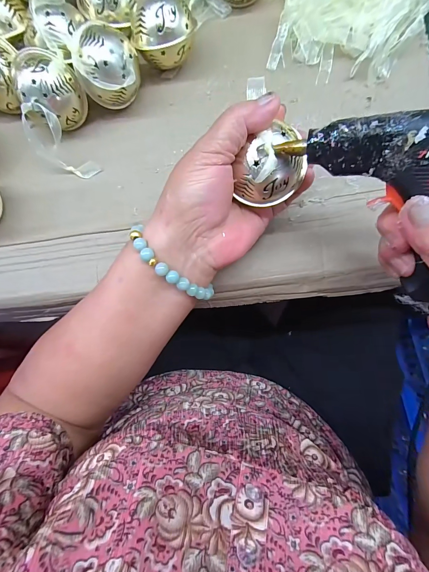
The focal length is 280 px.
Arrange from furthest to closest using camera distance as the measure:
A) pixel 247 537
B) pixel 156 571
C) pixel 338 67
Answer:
pixel 338 67
pixel 247 537
pixel 156 571

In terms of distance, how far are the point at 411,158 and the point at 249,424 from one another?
0.234 metres

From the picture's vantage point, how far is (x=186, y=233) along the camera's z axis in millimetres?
186

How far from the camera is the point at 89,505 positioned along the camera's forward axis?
0.507ft

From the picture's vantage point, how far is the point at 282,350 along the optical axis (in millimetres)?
444

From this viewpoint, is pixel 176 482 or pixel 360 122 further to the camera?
pixel 176 482

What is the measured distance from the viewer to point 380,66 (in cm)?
26.2

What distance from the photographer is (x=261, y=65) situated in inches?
10.94

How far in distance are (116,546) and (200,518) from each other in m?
0.050

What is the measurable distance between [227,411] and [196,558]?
0.125 m

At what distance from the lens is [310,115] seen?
27.0 cm

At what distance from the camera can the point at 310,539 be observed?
0.170m

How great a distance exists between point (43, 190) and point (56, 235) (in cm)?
4.6

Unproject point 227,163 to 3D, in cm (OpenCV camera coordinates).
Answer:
(0.8, -7.9, 18.1)

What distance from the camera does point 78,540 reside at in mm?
143

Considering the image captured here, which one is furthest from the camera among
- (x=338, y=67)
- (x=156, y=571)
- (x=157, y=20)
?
(x=338, y=67)

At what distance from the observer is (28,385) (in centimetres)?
22.8

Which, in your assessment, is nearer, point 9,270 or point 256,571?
point 256,571

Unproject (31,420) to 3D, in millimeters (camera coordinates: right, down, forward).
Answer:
(-140, 103, 216)

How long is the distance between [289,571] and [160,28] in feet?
1.302

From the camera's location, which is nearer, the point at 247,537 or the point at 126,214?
the point at 247,537

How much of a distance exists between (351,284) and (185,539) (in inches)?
8.86

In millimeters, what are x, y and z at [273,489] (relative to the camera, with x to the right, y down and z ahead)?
(39, 135, 187)
